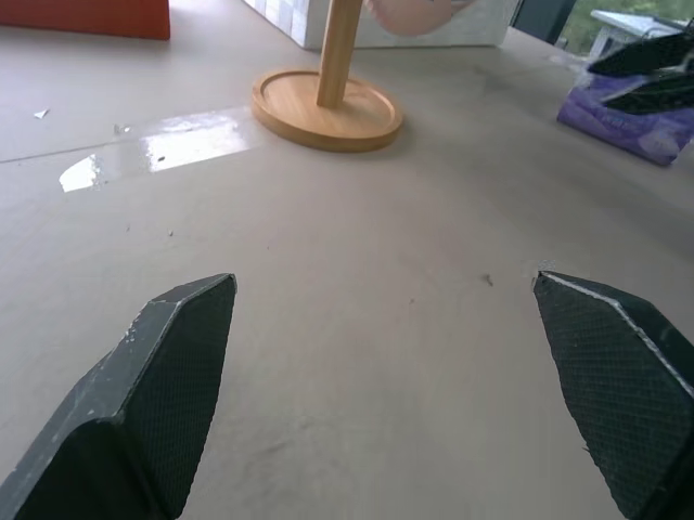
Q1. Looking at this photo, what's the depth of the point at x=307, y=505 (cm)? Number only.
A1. 13.8

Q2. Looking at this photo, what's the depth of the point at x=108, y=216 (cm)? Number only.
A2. 21.7

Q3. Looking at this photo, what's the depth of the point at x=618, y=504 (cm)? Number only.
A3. 7.1

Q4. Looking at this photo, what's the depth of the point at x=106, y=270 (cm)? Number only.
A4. 19.1

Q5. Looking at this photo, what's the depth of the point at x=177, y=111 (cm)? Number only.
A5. 31.5

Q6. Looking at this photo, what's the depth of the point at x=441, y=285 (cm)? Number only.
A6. 23.2

